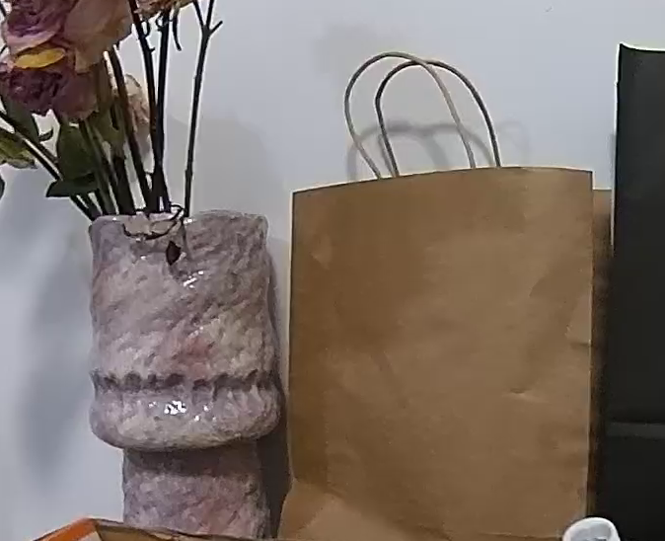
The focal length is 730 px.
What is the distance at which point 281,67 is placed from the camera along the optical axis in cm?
55.3

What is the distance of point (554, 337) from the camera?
40.2 centimetres

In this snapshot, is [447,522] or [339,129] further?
[339,129]

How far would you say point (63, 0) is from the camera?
0.372 m

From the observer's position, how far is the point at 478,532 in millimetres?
395

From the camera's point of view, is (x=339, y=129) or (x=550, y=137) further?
(x=339, y=129)

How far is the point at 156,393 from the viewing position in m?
0.444

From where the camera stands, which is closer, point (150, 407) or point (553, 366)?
point (553, 366)

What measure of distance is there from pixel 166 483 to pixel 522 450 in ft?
0.753

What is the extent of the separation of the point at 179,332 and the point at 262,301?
66 mm

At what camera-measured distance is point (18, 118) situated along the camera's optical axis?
51.8 cm

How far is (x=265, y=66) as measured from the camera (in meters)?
0.558

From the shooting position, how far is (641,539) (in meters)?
0.331

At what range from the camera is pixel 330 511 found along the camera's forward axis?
458 millimetres

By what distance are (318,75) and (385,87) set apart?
5.6 centimetres

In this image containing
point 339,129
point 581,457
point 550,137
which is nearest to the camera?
point 581,457

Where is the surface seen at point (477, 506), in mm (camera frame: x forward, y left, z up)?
(398, -81, -135)

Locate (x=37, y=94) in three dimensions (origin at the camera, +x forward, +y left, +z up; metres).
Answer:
(0.404, 0.176, 0.109)

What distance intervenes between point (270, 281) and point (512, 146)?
0.197 meters

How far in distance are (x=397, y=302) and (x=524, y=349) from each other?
8.6 cm

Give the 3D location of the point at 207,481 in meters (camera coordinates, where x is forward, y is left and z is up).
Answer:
(0.461, 0.084, -0.134)

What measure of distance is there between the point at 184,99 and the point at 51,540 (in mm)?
368

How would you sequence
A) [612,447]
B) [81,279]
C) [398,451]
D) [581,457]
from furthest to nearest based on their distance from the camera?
[81,279]
[398,451]
[581,457]
[612,447]
